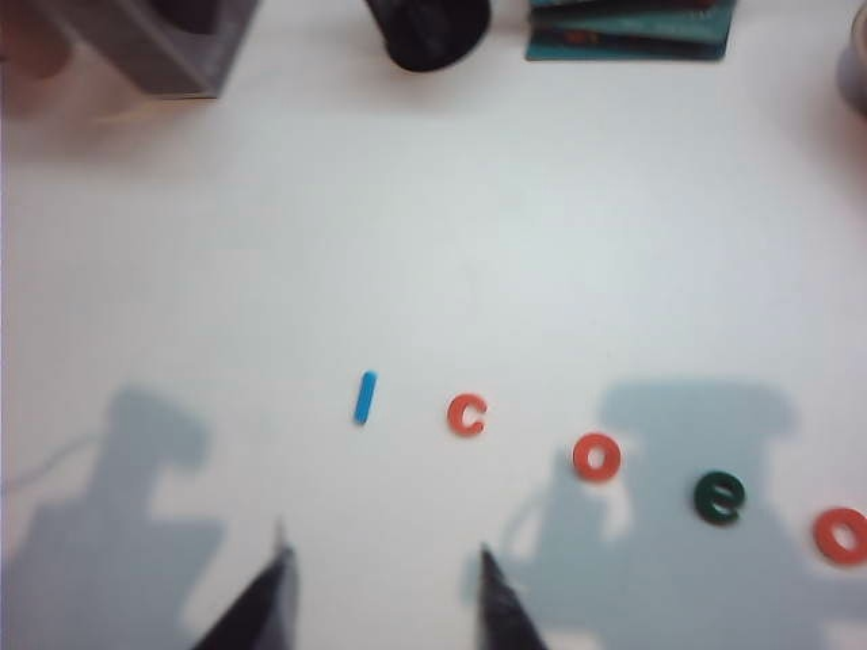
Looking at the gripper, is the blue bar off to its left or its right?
Left.

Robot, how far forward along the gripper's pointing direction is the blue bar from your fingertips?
About 9.4 inches.

